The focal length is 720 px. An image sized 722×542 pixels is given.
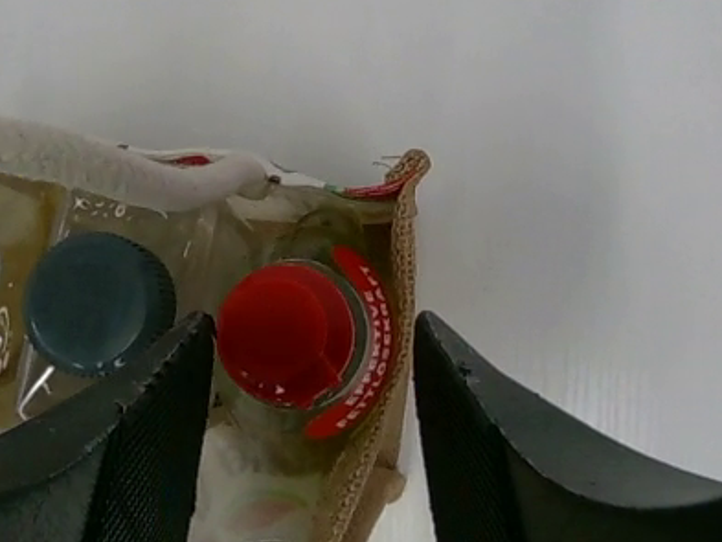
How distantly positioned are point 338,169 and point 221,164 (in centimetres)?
17.6

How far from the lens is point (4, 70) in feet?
1.20

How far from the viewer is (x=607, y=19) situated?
36.2 centimetres

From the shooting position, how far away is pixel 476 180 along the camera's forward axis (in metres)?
0.35

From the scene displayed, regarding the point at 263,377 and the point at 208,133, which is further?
the point at 208,133

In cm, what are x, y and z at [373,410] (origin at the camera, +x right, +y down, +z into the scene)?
(0.3, 3.6, 19.2)

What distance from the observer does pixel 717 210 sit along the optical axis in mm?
351

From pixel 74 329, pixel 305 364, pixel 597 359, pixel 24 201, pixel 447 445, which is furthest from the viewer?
pixel 597 359

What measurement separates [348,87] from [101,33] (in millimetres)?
134

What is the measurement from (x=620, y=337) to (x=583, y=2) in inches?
6.64

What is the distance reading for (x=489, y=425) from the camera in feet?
0.30

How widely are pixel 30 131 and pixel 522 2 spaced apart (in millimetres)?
304

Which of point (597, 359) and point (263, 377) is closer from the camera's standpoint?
point (263, 377)

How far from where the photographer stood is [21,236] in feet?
0.64

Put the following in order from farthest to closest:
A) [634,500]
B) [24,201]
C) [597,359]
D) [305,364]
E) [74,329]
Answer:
[597,359] → [24,201] → [74,329] → [305,364] → [634,500]

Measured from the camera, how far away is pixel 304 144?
35.8cm

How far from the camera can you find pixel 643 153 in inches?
13.95

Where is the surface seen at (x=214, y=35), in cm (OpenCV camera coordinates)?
(-7.7, -12.3, 36.6)

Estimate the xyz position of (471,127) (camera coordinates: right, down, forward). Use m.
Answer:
(0.055, -0.072, 0.358)

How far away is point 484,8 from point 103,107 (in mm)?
203

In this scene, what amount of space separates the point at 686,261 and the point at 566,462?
0.984ft

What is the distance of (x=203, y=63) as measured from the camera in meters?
0.36

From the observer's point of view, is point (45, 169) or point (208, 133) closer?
point (45, 169)
